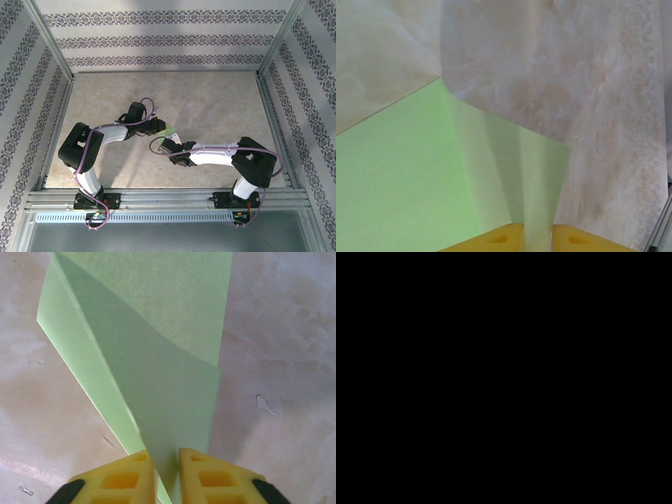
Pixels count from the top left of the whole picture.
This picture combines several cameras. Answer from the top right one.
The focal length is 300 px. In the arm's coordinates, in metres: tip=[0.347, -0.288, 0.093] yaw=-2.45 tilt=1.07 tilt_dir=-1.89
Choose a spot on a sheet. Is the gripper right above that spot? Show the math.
Sheet: at (389, 196)
Spot straight below the gripper: (398, 207)
Gap right in the picture: about -0.004 m
Gap up in the picture: about 0.006 m
Picture right, in the arm's axes = (cos(yaw), sin(yaw)) = (cos(-2.45), sin(-2.45)) = (-0.770, -0.638)
Picture up, in the arm's axes = (-sin(yaw), cos(yaw)) = (0.638, -0.770)
Move = gap right * picture right + gap up * picture up = -0.004 * (-0.770, -0.638) + 0.006 * (0.638, -0.770) = (0.007, -0.002) m
Goal = tip + move = (0.347, -0.288) + (0.007, -0.002) = (0.354, -0.290) m
Length of the move = sqrt(0.007^2 + (-0.002)^2) = 0.007 m
Lined up (within 0.02 m)? 0.007 < 0.02, so yes
